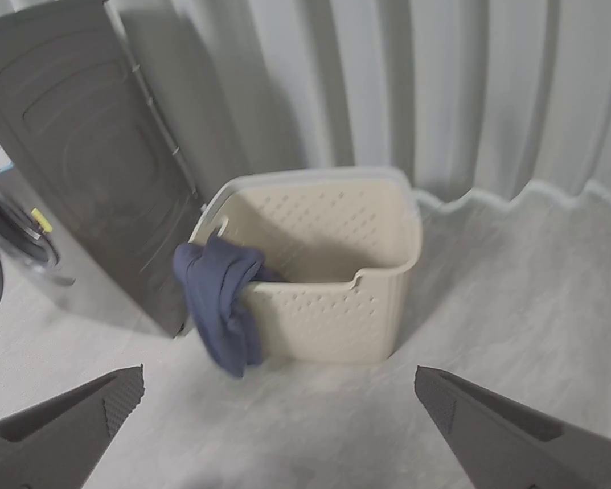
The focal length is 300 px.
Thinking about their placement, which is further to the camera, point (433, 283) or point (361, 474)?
point (433, 283)

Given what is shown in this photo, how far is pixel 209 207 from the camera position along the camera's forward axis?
0.567 meters

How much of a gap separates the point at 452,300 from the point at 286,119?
2.246 feet

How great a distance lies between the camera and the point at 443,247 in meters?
0.826

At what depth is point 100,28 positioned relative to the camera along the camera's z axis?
0.448 m

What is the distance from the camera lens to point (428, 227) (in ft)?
2.917

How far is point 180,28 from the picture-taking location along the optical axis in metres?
0.654

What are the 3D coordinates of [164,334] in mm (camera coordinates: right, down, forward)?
(-371, 248, 724)

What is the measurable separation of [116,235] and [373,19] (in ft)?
2.465

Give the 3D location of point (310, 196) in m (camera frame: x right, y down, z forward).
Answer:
(0.012, -0.100, 0.615)

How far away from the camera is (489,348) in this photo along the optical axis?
1.981 feet

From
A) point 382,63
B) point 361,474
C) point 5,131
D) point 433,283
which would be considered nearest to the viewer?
point 5,131

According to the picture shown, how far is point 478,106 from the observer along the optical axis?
69.8 centimetres

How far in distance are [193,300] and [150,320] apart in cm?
29.7

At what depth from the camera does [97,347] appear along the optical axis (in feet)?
2.572

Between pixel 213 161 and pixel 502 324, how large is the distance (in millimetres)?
959

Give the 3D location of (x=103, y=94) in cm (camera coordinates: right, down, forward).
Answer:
(-42.5, -31.7, 49.0)

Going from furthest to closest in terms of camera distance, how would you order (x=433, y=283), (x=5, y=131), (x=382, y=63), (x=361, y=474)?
(x=433, y=283)
(x=382, y=63)
(x=361, y=474)
(x=5, y=131)

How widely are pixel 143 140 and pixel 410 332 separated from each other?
789 millimetres

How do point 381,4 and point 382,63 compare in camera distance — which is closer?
point 381,4

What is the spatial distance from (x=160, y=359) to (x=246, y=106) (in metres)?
0.752

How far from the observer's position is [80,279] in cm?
58.8
